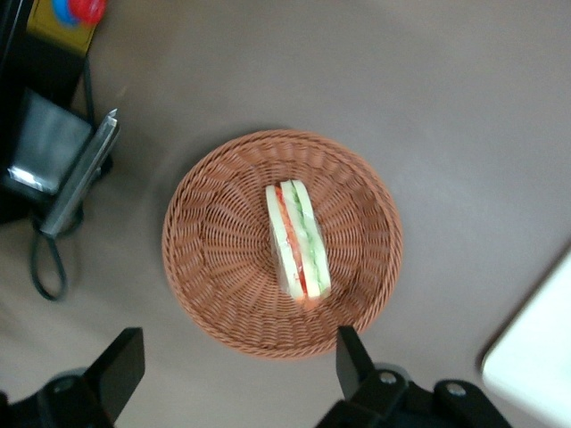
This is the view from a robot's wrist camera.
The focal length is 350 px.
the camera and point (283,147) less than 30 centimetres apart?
no
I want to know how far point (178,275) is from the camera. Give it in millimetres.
434 millimetres
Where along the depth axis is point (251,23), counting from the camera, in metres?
0.420 metres
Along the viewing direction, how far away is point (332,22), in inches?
16.5 inches
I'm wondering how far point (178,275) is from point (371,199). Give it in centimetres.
25.7 centimetres
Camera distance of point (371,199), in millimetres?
418 millimetres
